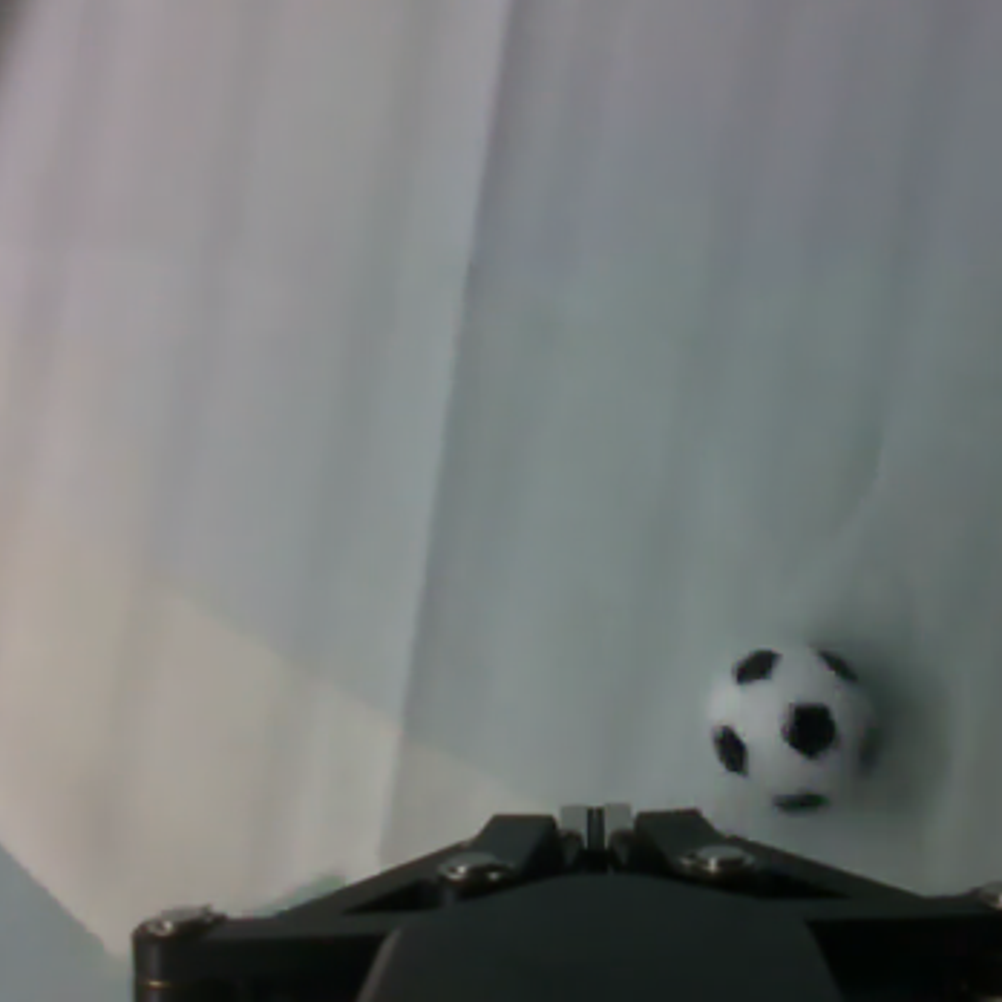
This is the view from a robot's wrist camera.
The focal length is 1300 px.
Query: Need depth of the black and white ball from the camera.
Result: 287mm
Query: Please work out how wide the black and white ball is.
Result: 35mm
